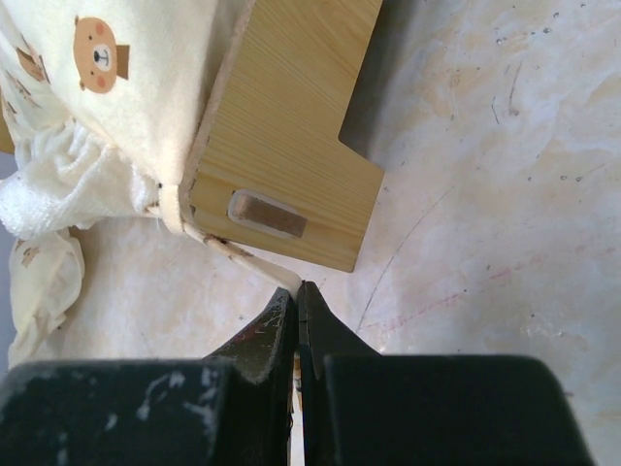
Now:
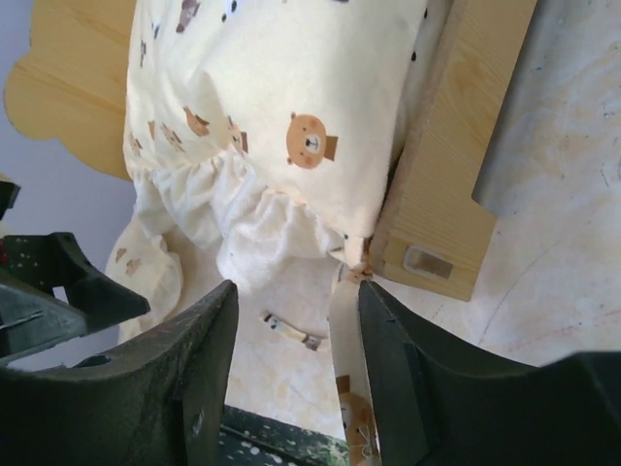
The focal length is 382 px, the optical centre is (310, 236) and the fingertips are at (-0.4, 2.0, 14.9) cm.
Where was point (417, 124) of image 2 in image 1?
[238, 26]
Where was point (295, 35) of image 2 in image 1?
out of view
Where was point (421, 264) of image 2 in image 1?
[249, 213]
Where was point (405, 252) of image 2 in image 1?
[229, 198]
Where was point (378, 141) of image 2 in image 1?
[185, 50]
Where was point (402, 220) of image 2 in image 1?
[216, 153]
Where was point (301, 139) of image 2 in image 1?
[89, 52]
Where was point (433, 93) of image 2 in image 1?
out of view
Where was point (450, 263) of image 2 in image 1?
[305, 218]
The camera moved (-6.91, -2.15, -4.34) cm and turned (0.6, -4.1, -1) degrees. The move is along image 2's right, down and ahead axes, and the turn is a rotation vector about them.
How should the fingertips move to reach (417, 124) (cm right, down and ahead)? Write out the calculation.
Match in image 1: (238, 26)
Lens distortion: small
With the camera's turn undone = (238, 26) rotated by (-0.6, 4.1, 1) degrees = (270, 32)
Disparity in x = 270 - 417 = -147 px
Pixels from centre = 270 - 310 = -40 px
Depth = (focal length * move right - pixels from centre * move ahead) / disparity = (382 * (-6.91) - (-40) * (-4.34)) / (-147) = (-2639.62 - 173.6) / (-147) = -2813.22 / (-147) = 19.1 cm
Right of the camera = (x - centre x) * depth / focal length = (417 - 310) * 19.1 / 382 = 5.4 cm
Down from the camera = (y - centre y) * depth / focal length = (124 - 236) * 19.1 / 382 = -5.6 cm
From the fingertips = (right, down, depth) - fingertips = (5.4, -5.6, 19.1) - (-0.4, 2.0, 14.9) = (5.8, -7.6, 4.2) cm
Would closing now pinch that exact spot? no
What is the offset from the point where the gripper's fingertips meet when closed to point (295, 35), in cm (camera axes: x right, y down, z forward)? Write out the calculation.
Match in image 1: out of view, so can't triangulate
Depth: about 18.6 cm
Right of the camera = (x - centre x) * depth / focal length = (295 - 310) * 18.6 / 382 = -0.7 cm
Down from the camera = (y - centre y) * depth / focal length = (35 - 236) * 18.6 / 382 = -9.8 cm
From the fingertips = (right, down, depth) - fingertips = (-0.7, -9.8, 18.6) - (-0.4, 2.0, 14.9) = (-0.3, -11.8, 3.7) cm
Would closing now pinch that exact spot? no
